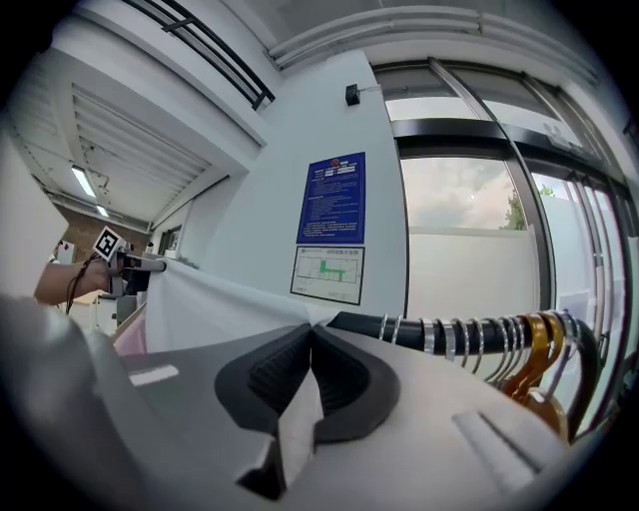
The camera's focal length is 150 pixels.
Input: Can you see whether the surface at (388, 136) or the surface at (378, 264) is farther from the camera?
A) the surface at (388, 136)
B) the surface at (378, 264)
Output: A)
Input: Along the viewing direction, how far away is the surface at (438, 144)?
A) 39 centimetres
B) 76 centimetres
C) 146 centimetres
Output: B)
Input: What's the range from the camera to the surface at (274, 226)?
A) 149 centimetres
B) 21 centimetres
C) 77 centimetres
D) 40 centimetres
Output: C)
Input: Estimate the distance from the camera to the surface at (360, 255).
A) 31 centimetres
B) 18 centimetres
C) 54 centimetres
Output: C)
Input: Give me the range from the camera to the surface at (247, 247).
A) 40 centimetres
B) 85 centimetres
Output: B)
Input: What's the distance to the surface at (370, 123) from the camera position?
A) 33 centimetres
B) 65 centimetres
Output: B)
